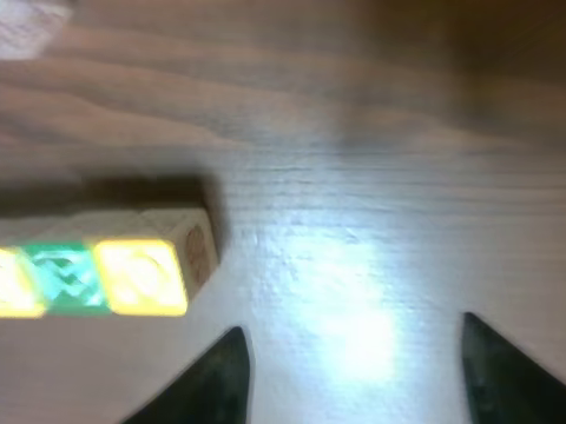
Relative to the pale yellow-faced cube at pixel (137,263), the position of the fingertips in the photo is lower.
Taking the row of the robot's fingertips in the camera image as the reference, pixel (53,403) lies below it.
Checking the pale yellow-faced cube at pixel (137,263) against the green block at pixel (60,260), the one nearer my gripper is the pale yellow-faced cube.
